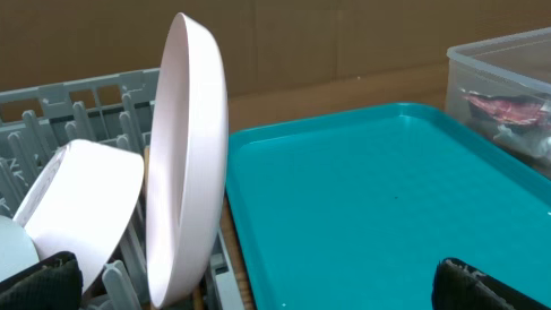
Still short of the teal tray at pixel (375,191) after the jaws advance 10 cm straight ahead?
Yes.
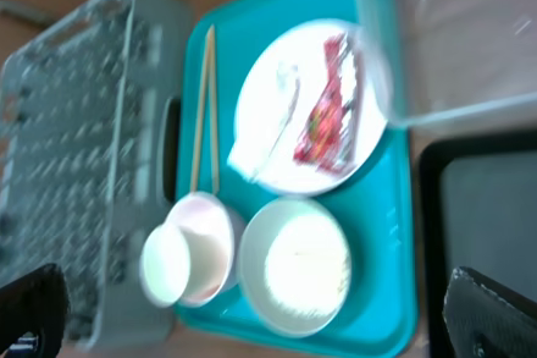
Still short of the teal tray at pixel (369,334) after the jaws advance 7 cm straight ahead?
Yes.
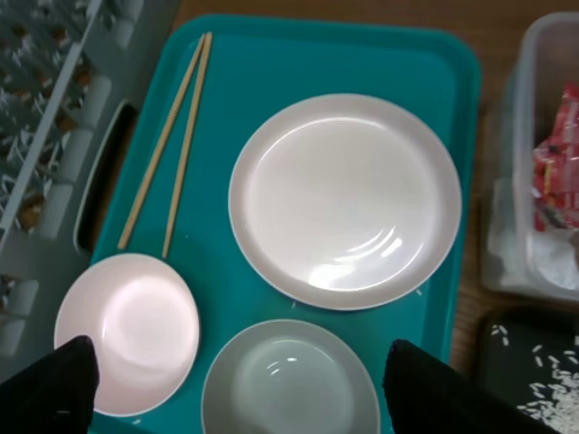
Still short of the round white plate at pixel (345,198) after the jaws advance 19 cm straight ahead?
Yes.
